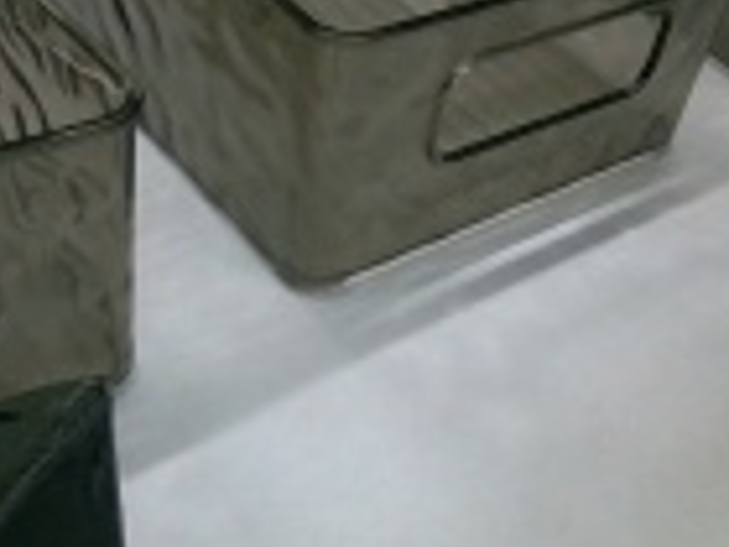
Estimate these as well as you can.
The distance between the lens and the spot at pixel (96,221) is 226 millimetres.
Of the spot at pixel (96,247) and the spot at pixel (226,195), the shallower in depth is the spot at pixel (96,247).
Measured from the camera, the closer of the spot at pixel (611,393) and the spot at pixel (70,112) is the spot at pixel (70,112).
The distance from the camera to the spot at pixel (726,502) comes out to 262 millimetres.
